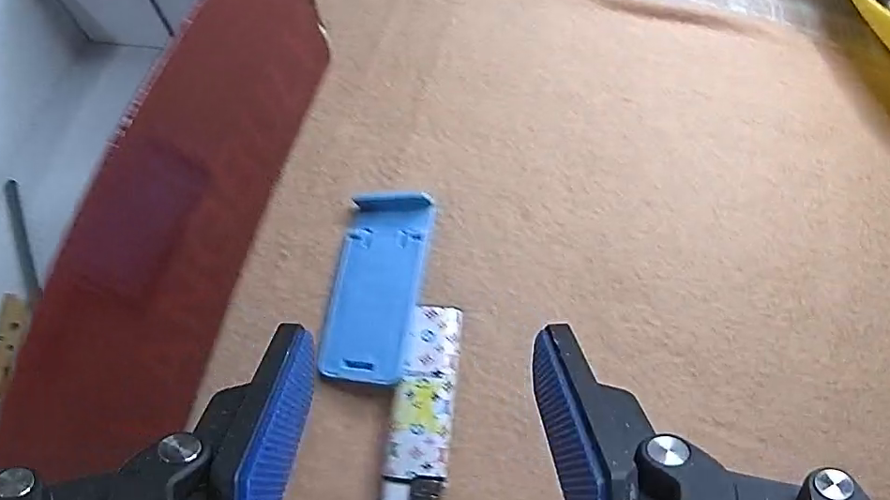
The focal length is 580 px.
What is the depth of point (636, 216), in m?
0.233
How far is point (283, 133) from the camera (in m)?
0.260
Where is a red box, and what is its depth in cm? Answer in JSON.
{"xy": [195, 139], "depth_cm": 19.5}
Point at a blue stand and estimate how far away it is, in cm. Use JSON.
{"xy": [378, 289], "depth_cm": 22.6}
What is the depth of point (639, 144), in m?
0.248
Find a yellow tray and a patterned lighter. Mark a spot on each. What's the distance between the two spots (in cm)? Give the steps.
Yellow tray: pixel (889, 64), depth ≈ 24.9 cm
Patterned lighter: pixel (420, 416), depth ≈ 20.0 cm
Offset in the image plane ≈ 31.3 cm
Depth offset = 24.9 − 20.0 = 4.9 cm
Straight-line distance = √(offset in the image plane² + depth offset²) = √(31.3² + 4.9²) = 31.7 cm
